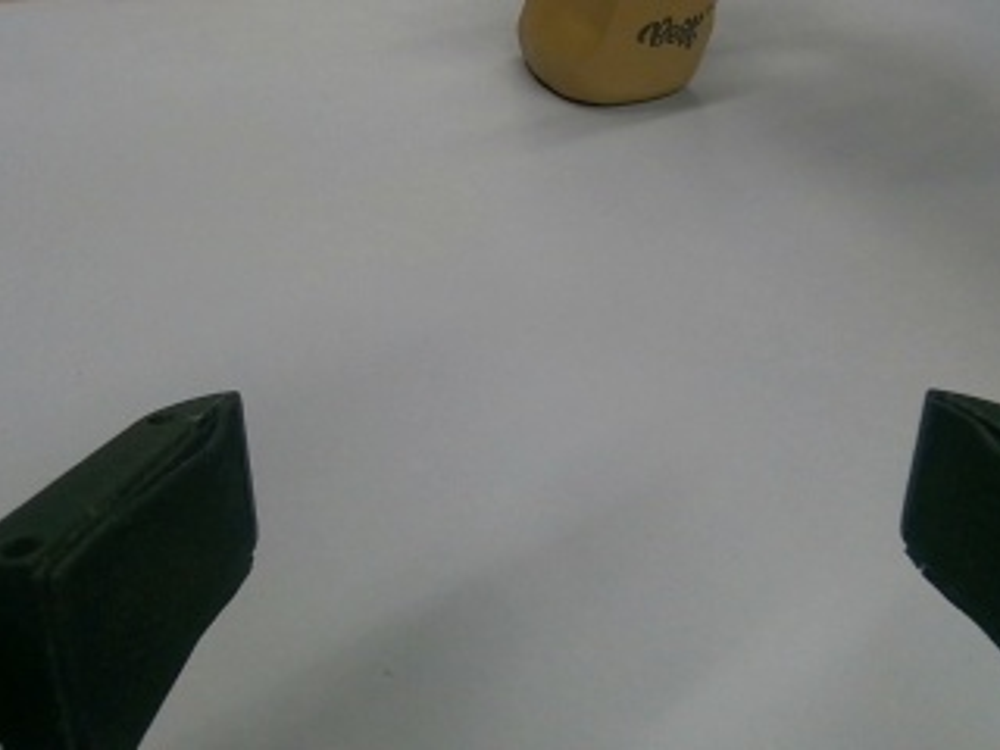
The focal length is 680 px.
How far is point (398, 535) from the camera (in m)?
0.151
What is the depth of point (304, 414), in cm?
17.0
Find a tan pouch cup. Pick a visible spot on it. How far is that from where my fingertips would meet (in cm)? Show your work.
Where the fingertips would meet: pixel (564, 420), depth: about 11.4 cm
Tan pouch cup: pixel (614, 51), depth: about 27.6 cm
Forward = object depth - fingertip depth = 27.6 - 11.4 = 16.2 cm
Right of the fingertips: about 3.4 cm
Down from the fingertips: about -14.0 cm
Straight-line distance = sqrt(forward^2 + right^2 + down^2) = sqrt(16.2^2 + 3.4^2 + (-14.0)^2) = 21.7 cm
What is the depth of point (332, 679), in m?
0.130
